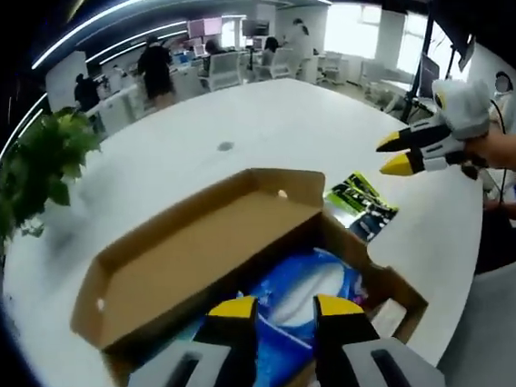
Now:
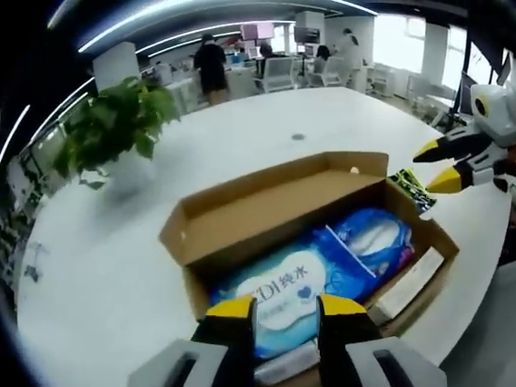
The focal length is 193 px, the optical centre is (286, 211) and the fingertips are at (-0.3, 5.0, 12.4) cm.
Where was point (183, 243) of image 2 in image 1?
[101, 315]
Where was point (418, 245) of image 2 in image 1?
[372, 290]
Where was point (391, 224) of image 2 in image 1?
[335, 268]
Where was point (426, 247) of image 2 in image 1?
[383, 298]
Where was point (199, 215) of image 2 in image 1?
[121, 268]
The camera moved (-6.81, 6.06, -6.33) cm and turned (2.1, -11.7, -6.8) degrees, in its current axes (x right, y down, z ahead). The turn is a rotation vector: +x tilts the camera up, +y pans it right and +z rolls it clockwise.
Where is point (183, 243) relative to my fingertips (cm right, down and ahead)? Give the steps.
In image 1: (101, 315)
Lens distortion: too large to triangulate
Estimated depth ≈ 21.7 cm
Right of the camera ≈ -13.1 cm
Down from the camera ≈ 4.0 cm
Offset = (right, down, depth) - fingertips = (-13.1, 4.0, 21.7) - (-0.3, 5.0, 12.4) = (-12.8, -1.0, 9.3) cm
Would the fingertips close on that exact spot? no
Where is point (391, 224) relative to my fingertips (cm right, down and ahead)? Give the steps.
In image 1: (335, 268)
Lens distortion: large, but it has little effect on this depth
Without the rotation = (335, 268) rotated by (-2.1, 11.7, 6.8) degrees = (372, 289)
Shift in y = 289 - 224 = 65 px
Pixels from centre = 289 - 211 = 78 px
Depth = (focal length * move down - pixels from centre * move ahead) / shift = (193 * 6.06 - 78 * (-6.33)) / 65 = (1169.58 - (-493.74)) / 65 = 1663.32 / 65 = 25.6 cm
Right of the camera ≈ 15.7 cm
Down from the camera ≈ 1.9 cm
Offset = (right, down, depth) - fingertips = (15.7, 1.9, 25.6) - (-0.3, 5.0, 12.4) = (16.0, -3.1, 13.2) cm
Would the fingertips close on that exact spot? no
